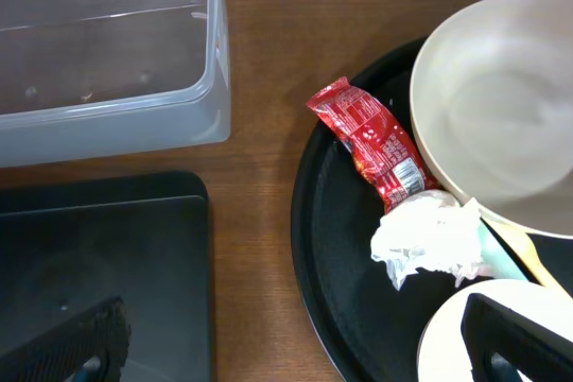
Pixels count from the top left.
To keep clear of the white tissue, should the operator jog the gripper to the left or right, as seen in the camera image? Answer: left
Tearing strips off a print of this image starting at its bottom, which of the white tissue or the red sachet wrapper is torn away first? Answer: the white tissue
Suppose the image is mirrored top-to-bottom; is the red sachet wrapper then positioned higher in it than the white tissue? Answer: no
